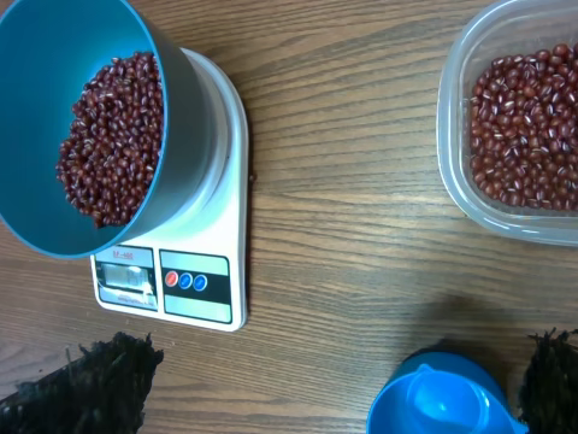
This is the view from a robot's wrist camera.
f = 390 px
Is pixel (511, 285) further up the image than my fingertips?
Yes.
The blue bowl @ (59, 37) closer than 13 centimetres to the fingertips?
no
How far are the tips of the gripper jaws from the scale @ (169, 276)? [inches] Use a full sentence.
The distance separating the scale @ (169, 276) from the fingertips is 10.5 inches.
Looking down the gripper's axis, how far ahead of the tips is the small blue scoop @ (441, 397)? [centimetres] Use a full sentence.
The along-axis distance from the fingertips to the small blue scoop @ (441, 397) works out to 11.8 centimetres.
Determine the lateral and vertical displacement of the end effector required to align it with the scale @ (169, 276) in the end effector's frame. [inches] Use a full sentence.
The sideways and vertical offset from the gripper's axis to the scale @ (169, 276) is 5.7 inches left and 4.2 inches down.
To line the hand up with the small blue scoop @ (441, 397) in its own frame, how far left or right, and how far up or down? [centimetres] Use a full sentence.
To center the small blue scoop @ (441, 397) on the tool axis, the gripper moves 6.6 centimetres right and 15.2 centimetres down.
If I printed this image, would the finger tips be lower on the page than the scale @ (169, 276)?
Yes.
